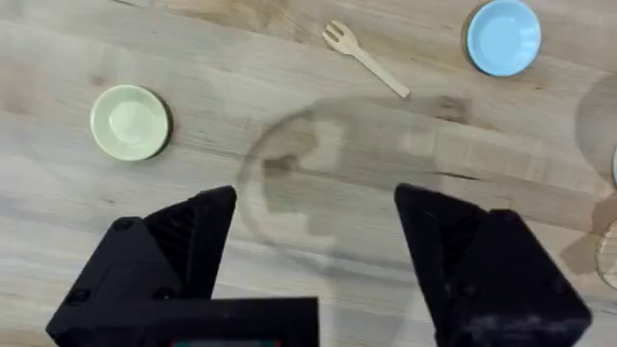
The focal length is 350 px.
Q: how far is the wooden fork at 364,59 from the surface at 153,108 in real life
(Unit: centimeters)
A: Approx. 23.0 cm.
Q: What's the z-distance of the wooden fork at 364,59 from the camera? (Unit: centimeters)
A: Approx. 37.8 cm.
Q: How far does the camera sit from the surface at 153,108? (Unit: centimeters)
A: Approx. 37.3 cm.
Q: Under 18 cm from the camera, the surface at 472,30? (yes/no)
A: No.
